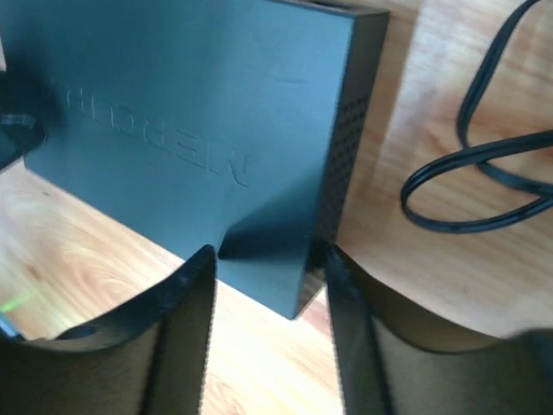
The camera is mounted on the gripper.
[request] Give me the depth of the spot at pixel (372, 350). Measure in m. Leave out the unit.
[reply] 0.083
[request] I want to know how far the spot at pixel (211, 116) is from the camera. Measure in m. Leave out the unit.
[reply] 0.127
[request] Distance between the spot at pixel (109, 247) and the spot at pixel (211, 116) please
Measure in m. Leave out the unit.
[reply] 0.149
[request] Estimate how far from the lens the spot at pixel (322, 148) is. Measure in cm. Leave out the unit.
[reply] 11.0
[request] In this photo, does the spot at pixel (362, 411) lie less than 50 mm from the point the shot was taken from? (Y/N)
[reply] N
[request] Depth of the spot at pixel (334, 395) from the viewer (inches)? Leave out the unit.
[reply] 7.4
